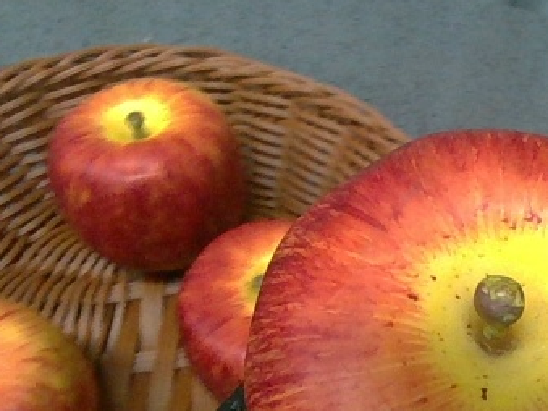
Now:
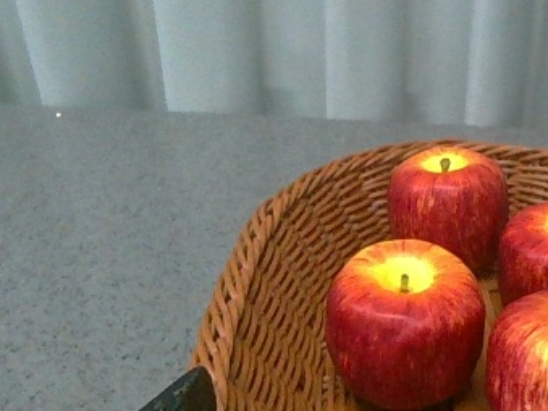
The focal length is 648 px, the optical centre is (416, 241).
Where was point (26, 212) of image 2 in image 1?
out of view
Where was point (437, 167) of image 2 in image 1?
[121, 126]
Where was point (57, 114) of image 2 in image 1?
out of view
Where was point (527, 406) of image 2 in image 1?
out of view
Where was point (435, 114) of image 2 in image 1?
out of view
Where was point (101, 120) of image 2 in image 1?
out of view
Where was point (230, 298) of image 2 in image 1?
out of view
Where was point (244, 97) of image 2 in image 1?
out of view
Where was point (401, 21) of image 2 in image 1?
out of view
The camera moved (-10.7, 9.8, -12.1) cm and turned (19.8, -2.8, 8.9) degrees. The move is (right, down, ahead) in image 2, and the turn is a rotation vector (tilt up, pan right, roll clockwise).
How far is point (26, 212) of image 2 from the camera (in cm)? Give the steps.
Match in image 1: out of view, so can't triangulate
Estimated depth ≈ 46.6 cm
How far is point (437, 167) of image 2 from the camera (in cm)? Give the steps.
Match in image 1: (121, 126)
Lens distortion: small
Without the rotation = (121, 126) rotated by (-19.8, 2.8, -8.9) degrees = (159, 396)
Parallax in x = 159 - 437 = -278 px
Pixels from centre = 159 - 416 = -257 px
Depth = (focal length * move right - pixels from centre * move ahead) / parallax = (648 * (-10.7) - (-257) * (-12.1)) / (-278) = (-6933.6 - 3109.7) / (-278) = -10043.3 / (-278) = 36.1 cm
